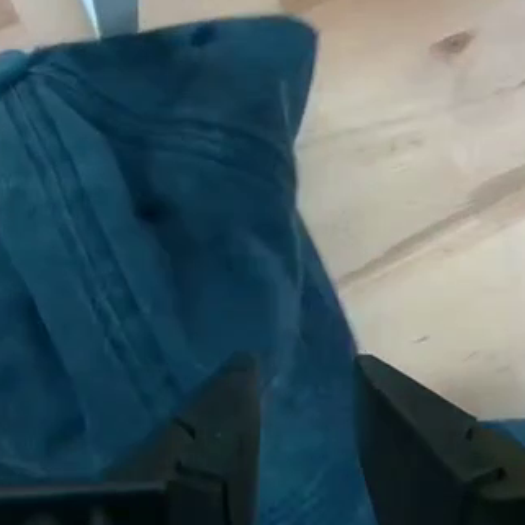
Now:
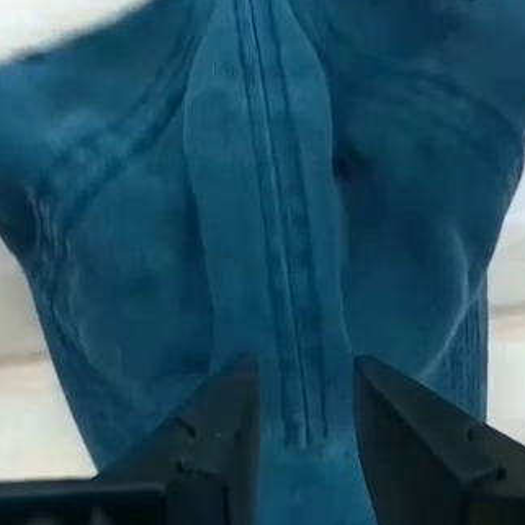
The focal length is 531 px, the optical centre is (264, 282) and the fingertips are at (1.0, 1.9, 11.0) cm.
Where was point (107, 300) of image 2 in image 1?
out of view
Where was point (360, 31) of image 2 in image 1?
[129, 96]
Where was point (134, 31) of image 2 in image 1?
out of view
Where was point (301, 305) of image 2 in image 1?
[141, 345]
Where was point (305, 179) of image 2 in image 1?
[109, 240]
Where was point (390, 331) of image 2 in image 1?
[232, 336]
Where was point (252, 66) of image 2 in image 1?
[41, 158]
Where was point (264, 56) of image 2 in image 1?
[48, 147]
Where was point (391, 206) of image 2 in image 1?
[195, 235]
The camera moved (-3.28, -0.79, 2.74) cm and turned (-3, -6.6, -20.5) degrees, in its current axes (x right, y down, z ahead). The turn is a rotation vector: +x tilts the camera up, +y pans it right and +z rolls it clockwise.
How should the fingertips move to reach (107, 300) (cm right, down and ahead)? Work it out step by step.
In image 1: out of view, so can't triangulate
Depth ≈ 17.1 cm
Right of the camera = (x - centre x) · depth / focal length = (107 - 264) · 17.1 / 531 = -5.1 cm
Down from the camera = (y - centre y) · depth / focal length = (300 - 282) · 17.1 / 531 = 0.6 cm
Offset = (right, down, depth) - fingertips = (-5.1, 0.6, 17.1) - (1.0, 1.9, 11.0) = (-6.1, -1.3, 6.1) cm
Between the fingers? no
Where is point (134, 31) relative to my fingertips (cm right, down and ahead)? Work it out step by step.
In image 1: out of view, so can't triangulate
Depth ≈ 17.9 cm
Right of the camera = (x - centre x) · depth / focal length = (134 - 264) · 17.9 / 531 = -4.4 cm
Down from the camera = (y - centre y) · depth / focal length = (31 - 282) · 17.9 / 531 = -8.5 cm
Offset = (right, down, depth) - fingertips = (-4.4, -8.5, 17.9) - (1.0, 1.9, 11.0) = (-5.4, -10.4, 6.9) cm
Between the fingers? no
